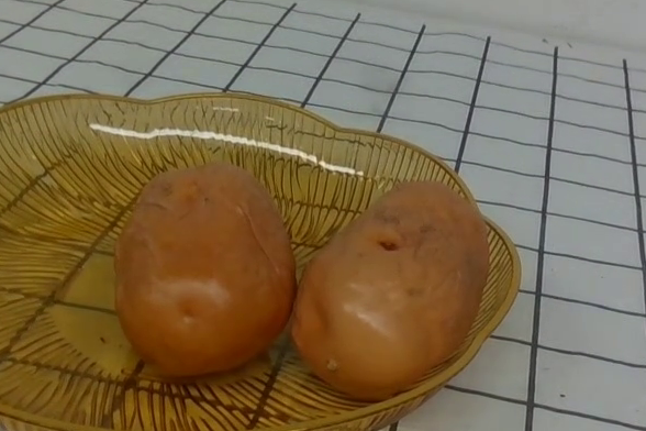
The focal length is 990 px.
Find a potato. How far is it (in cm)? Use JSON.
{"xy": [204, 260], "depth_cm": 32.9}
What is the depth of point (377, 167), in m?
0.453
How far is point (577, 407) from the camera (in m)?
0.375
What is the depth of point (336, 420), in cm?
30.2
